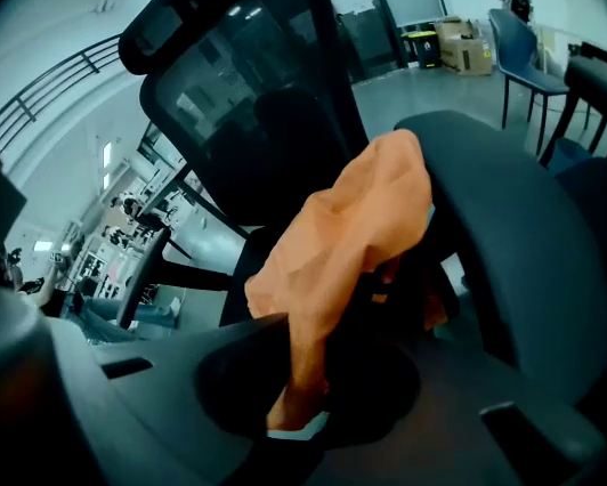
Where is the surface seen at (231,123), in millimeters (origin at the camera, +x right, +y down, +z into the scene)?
(-167, -267, 327)

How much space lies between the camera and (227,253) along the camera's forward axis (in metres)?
1.584

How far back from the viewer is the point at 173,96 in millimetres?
278

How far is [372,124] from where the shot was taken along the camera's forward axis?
1536 millimetres

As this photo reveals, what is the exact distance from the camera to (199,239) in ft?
6.831

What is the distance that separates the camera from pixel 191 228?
2480 millimetres

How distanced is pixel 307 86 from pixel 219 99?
0.642 feet

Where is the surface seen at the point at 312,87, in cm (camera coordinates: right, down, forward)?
(1.4, -29.3, 25.5)

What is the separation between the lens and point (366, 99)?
190.4 cm

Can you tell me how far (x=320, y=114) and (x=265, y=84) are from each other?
0.125 m

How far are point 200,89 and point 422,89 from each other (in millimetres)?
2580

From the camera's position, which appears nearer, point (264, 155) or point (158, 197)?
point (264, 155)

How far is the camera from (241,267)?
557 millimetres

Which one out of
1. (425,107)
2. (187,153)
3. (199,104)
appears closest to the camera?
(199,104)

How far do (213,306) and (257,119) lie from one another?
1.576 meters

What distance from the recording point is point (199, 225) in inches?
91.36

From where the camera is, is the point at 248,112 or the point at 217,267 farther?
the point at 217,267
